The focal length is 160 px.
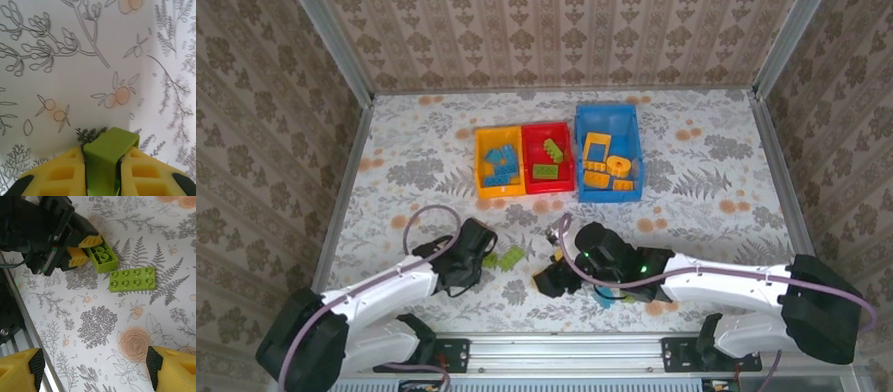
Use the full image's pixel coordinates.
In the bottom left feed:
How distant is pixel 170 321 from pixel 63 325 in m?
0.153

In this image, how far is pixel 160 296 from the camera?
8.23 inches

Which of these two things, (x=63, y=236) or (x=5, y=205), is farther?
(x=63, y=236)

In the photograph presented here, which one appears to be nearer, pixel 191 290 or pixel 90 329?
pixel 191 290

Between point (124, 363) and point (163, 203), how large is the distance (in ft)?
0.842

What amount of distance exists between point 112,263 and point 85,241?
0.175 feet

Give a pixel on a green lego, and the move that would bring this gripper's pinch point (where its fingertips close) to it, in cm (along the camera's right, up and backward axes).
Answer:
(103, 256), offset (1.0, 9.2, -15.0)

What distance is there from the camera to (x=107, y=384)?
19.3 cm

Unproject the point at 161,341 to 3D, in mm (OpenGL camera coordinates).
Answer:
(74, -56, -189)

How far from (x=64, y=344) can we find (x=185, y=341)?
0.524 ft

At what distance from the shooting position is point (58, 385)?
21.5 cm

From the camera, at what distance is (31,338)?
264mm

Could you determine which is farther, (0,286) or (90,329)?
(0,286)

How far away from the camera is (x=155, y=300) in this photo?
0.687 feet

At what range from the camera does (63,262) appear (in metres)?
0.218

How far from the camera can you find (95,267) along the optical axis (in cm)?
24.9

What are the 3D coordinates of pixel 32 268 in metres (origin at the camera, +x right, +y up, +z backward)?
(-0.086, 0.034, -0.207)

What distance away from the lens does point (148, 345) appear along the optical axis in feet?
0.631
